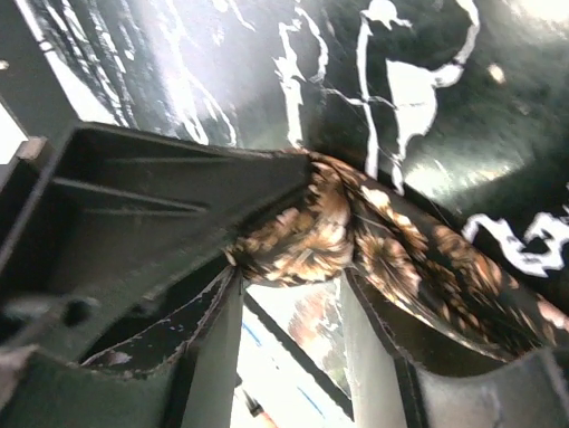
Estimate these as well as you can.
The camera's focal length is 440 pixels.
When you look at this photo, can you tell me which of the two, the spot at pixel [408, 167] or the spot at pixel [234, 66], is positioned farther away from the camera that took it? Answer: the spot at pixel [234, 66]
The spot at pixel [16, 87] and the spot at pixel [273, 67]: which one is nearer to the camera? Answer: the spot at pixel [273, 67]
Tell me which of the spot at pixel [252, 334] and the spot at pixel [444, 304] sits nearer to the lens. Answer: the spot at pixel [444, 304]
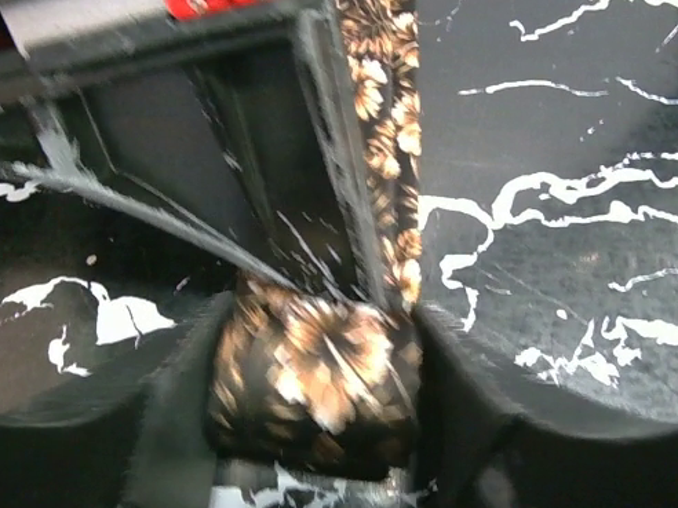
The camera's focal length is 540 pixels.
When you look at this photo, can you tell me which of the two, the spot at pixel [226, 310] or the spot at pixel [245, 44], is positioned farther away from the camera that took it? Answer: the spot at pixel [226, 310]
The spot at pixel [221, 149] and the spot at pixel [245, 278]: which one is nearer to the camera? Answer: the spot at pixel [221, 149]
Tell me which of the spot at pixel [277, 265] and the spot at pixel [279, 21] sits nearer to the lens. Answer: the spot at pixel [279, 21]
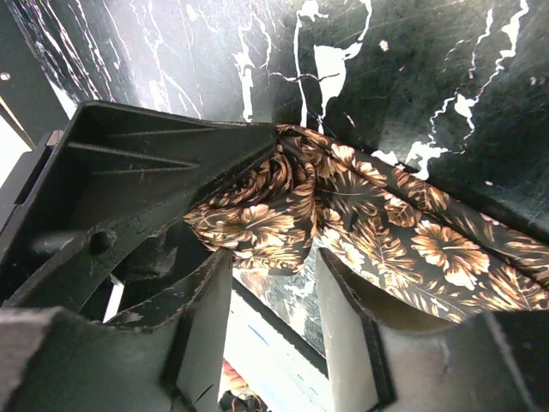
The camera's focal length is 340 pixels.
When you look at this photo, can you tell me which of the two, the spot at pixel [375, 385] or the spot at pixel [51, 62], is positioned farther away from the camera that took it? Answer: the spot at pixel [51, 62]
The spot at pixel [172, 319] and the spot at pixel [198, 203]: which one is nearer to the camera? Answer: the spot at pixel [172, 319]
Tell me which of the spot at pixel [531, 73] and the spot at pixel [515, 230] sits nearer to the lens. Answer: the spot at pixel [531, 73]
